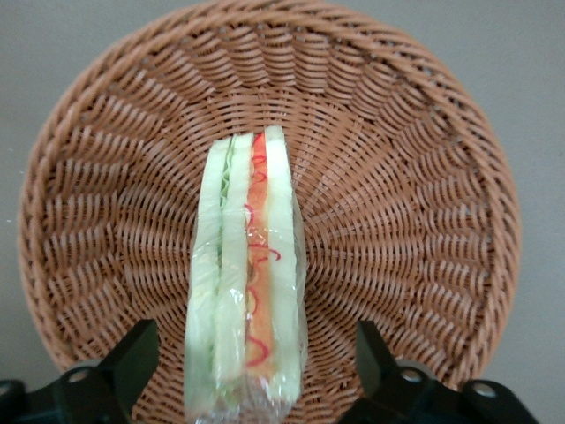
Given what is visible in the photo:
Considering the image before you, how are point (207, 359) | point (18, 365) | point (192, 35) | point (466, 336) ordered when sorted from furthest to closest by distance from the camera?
point (18, 365), point (466, 336), point (192, 35), point (207, 359)

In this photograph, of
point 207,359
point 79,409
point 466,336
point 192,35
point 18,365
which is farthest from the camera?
point 18,365

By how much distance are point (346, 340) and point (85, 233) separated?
0.651 ft

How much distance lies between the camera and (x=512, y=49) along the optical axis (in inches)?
9.14

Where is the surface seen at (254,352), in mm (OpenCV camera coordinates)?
(-13, 56, 141)

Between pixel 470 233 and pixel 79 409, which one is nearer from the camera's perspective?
pixel 79 409

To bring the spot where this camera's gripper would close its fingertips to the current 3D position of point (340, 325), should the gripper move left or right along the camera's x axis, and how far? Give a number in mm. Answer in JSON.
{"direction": "right", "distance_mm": 53}

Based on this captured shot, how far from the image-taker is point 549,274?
0.258 metres

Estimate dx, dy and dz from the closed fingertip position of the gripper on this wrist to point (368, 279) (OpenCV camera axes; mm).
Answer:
(71, -8, 79)

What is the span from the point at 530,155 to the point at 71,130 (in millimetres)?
302

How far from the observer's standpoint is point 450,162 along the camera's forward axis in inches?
7.96

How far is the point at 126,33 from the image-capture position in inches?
9.22

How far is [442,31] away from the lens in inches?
9.09

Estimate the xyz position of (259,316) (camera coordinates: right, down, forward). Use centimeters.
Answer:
(-1.1, 4.3, 14.7)

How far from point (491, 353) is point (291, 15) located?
0.223 m

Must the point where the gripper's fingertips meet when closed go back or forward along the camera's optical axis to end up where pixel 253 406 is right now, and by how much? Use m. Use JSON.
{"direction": "back", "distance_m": 0.025}

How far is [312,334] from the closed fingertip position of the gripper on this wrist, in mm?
101

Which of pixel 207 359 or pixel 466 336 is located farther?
pixel 466 336

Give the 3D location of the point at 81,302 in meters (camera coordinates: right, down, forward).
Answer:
(-0.136, 0.057, 0.227)

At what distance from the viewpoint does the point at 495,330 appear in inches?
7.93

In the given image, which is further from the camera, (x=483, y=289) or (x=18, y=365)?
(x=18, y=365)

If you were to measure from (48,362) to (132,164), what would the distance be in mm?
181

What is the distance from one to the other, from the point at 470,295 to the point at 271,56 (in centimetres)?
18.8

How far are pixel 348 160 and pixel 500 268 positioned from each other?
0.362 feet

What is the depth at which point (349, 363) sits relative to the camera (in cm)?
25.5

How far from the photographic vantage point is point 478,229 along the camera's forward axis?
201mm

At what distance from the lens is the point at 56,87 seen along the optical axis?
0.241 meters
